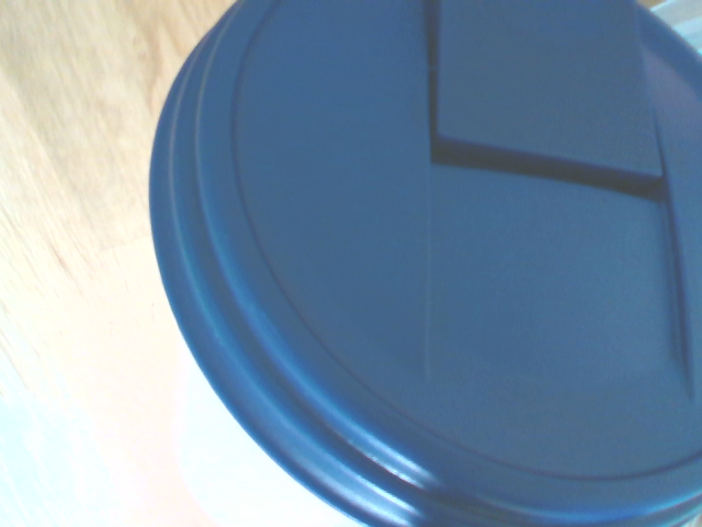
Camera-wise, the surface at x=30, y=120 or the surface at x=90, y=316, which is closer?
surface at x=30, y=120
Camera-wise, the surface at x=29, y=496 or the surface at x=54, y=179, which is closer?
surface at x=54, y=179
Camera-wise, the surface at x=145, y=168 or the surface at x=69, y=392, which is closer?
surface at x=145, y=168
